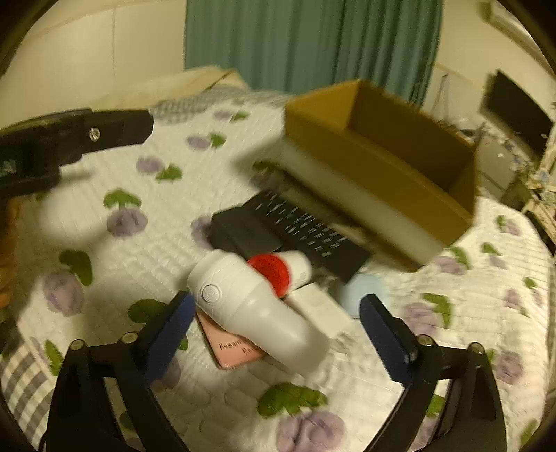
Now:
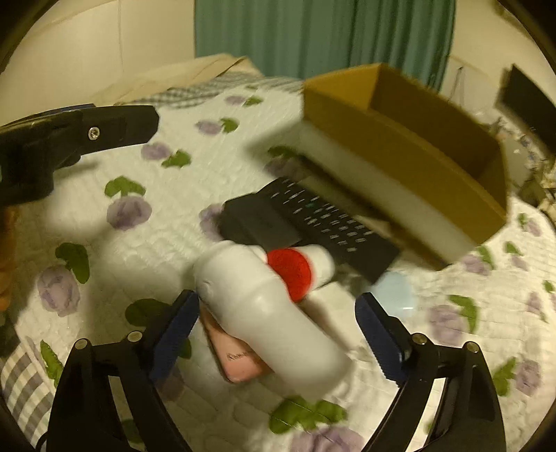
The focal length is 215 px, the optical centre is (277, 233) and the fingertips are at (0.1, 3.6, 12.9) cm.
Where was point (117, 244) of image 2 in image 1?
[117, 251]
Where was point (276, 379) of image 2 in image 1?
[262, 367]
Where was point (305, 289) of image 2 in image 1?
[284, 290]
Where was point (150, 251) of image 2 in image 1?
[148, 258]
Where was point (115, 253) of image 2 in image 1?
[116, 259]
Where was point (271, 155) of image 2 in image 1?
[255, 169]
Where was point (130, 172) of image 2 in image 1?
[126, 185]
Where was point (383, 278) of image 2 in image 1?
[355, 279]
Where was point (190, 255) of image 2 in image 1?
[184, 261]
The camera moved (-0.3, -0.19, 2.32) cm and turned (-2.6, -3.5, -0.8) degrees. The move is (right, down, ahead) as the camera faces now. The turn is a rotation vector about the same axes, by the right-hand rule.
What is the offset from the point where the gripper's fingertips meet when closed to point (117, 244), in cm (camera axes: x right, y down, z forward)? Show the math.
Same point in image 1: (117, 251)
Lens distortion: too large to triangulate
Depth ≈ 14.8 cm
Right of the camera ≈ -13.9 cm
Down from the camera ≈ 1.0 cm
Offset = (right, down, depth) - fingertips = (-13.9, 1.0, 14.8) - (0.1, 3.6, 12.9) = (-14.0, -2.6, 1.9) cm
Would closing now pinch that exact spot? no
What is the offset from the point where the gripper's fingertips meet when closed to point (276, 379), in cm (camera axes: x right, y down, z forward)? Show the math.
Same point in image 1: (262, 367)
Lens distortion: too large to triangulate
Depth ≈ 11.1 cm
Right of the camera ≈ -0.1 cm
Down from the camera ≈ 9.1 cm
Offset = (right, down, depth) - fingertips = (-0.1, 9.1, 11.1) - (0.1, 3.6, 12.9) = (-0.2, 5.5, -1.8) cm
Would closing now pinch that exact spot? no
